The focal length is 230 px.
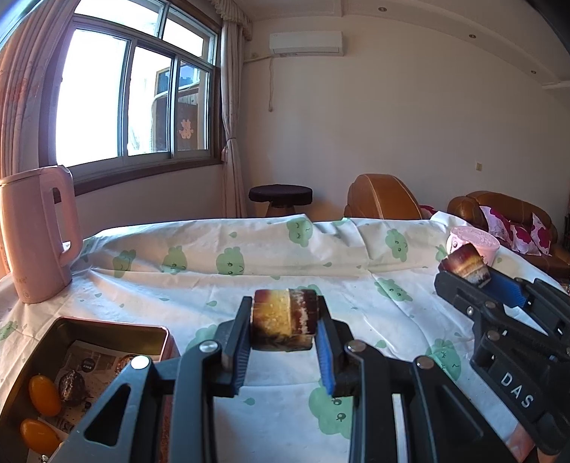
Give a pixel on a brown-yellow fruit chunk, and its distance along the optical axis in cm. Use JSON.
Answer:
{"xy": [284, 324], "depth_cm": 9.3}

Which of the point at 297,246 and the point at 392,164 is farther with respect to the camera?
the point at 392,164

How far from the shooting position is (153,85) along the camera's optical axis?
125.7cm

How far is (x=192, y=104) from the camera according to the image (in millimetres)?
1821

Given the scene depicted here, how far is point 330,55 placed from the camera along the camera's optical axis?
1.921 metres

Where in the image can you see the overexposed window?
(113,101)

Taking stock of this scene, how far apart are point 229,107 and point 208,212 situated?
41.24 inches

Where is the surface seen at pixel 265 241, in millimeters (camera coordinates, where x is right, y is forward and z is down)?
(-30, 361, 16)

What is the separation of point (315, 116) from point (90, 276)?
7.858ft

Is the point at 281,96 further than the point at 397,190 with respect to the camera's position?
Yes

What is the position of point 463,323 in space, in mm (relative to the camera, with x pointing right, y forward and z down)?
(232, 214, 114)

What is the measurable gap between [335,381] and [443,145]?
2742mm

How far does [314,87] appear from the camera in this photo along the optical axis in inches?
82.29

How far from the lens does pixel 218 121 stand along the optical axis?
6.777 ft

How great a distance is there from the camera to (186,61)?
1438mm

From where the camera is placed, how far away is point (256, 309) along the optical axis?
96 millimetres

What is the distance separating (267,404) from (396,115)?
2.588m

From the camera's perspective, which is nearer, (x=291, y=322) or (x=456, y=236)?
(x=291, y=322)

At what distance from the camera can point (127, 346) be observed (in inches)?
6.46
